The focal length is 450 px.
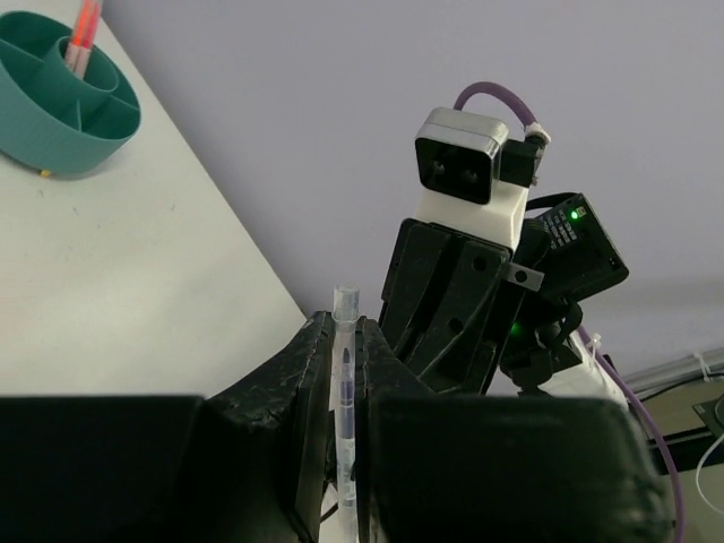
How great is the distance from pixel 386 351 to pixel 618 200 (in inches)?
26.24

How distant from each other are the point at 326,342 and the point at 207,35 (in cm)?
74.8

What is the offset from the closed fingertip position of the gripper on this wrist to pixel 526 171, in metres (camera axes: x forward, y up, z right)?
(0.066, 0.067, 0.086)

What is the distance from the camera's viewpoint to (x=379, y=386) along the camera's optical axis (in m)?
0.086

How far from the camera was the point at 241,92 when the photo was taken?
2.379ft

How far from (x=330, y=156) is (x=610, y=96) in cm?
41.5

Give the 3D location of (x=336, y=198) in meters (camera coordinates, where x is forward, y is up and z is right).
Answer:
(0.761, 0.132, -0.044)

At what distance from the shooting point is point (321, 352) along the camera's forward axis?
0.357 feet

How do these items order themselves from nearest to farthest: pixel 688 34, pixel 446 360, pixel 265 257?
pixel 446 360, pixel 688 34, pixel 265 257

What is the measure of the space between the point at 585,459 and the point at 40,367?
0.493 metres

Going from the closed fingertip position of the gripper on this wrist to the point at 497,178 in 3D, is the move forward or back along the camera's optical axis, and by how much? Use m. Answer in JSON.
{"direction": "forward", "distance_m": 0.074}

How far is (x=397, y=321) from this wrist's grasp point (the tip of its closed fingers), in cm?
7.9

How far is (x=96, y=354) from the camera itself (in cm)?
45.4

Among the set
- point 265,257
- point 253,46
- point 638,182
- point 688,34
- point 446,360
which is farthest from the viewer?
point 265,257

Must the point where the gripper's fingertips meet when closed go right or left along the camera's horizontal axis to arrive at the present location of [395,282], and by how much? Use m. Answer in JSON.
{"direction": "right", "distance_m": 0.023}

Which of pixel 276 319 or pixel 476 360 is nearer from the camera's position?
pixel 476 360

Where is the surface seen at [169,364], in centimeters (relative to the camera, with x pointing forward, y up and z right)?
(52.4, -10.6, -22.9)

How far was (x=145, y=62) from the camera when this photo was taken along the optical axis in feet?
2.433

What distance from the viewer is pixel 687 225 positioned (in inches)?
25.00

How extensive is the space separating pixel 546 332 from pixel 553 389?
3.76 inches

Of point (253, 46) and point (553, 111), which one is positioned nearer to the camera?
point (553, 111)

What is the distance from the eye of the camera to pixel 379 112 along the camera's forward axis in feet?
2.265

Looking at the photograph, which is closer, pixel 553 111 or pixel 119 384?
pixel 119 384

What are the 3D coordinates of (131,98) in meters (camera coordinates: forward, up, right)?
(0.524, 0.210, -0.274)

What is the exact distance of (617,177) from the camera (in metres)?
0.636

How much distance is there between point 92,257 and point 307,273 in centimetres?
38.8

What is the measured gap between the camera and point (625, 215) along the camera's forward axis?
0.653 metres
